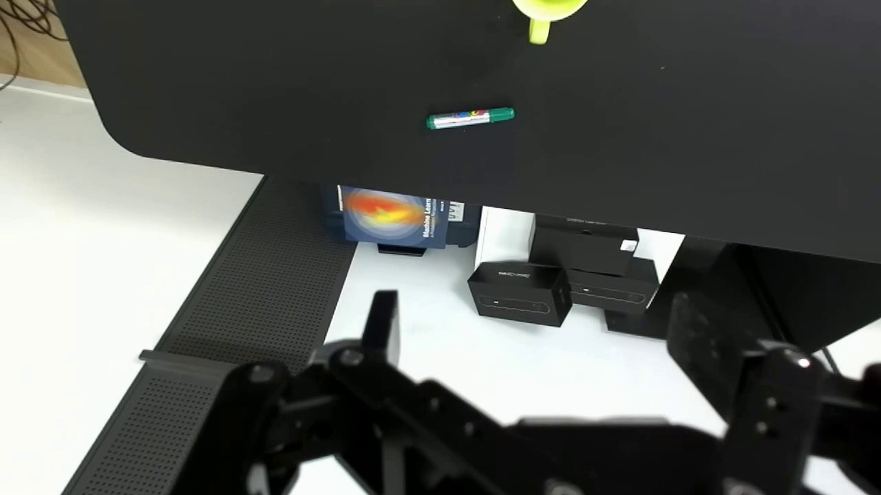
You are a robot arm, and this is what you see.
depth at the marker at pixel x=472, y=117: 683 millimeters.
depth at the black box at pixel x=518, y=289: 1052 millimeters.
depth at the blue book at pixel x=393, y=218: 1138 millimeters.
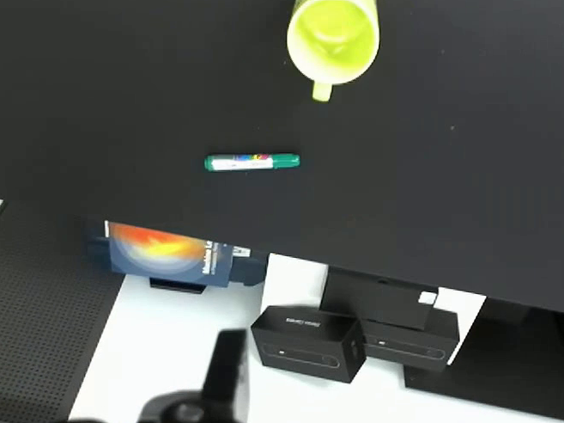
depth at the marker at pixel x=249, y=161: 783 millimeters.
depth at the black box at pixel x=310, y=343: 1165 millimeters.
